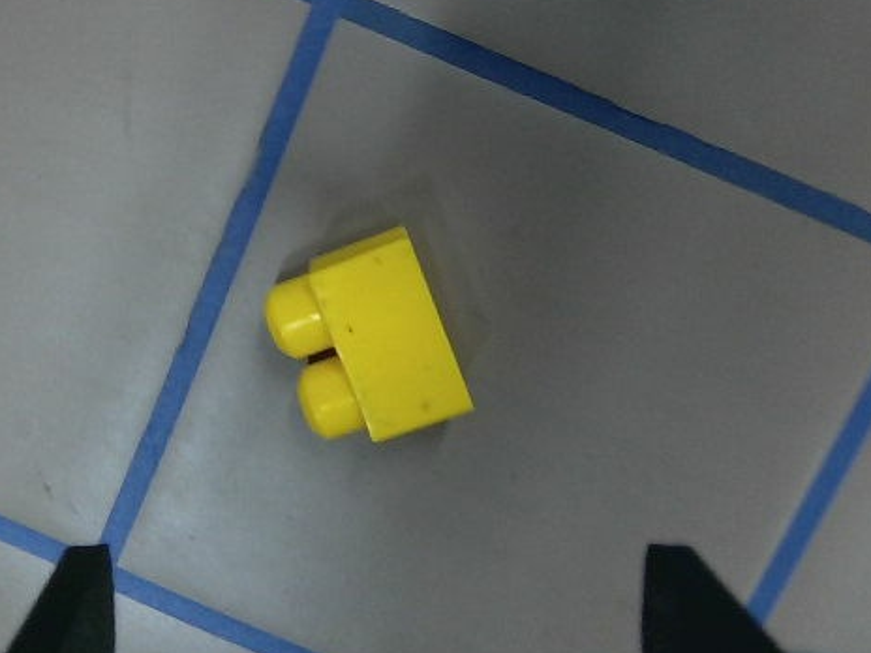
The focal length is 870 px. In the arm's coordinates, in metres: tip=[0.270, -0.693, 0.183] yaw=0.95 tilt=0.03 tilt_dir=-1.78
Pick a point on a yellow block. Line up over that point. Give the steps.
Yellow block: at (389, 378)
Going straight down, the gripper lands at: (367, 364)
Gap right in the picture ≈ 0.008 m
Gap up in the picture ≈ -0.006 m
Picture right, in the arm's axes = (cos(yaw), sin(yaw)) = (cos(0.95), sin(0.95)) = (0.582, 0.813)
Picture up, in the arm's axes = (-sin(yaw), cos(yaw)) = (-0.813, 0.582)
Move = gap right × picture right + gap up × picture up = 0.008 × (0.582, 0.813) + (-0.006) × (-0.813, 0.582) = (0.010, 0.003) m
Goal = tip + move = (0.270, -0.693) + (0.010, 0.003) = (0.280, -0.690) m
Distance to move = √(0.010² + 0.003²) = 0.010 m
Already lined up (within 0.02 m)? 0.010 < 0.02, so yes
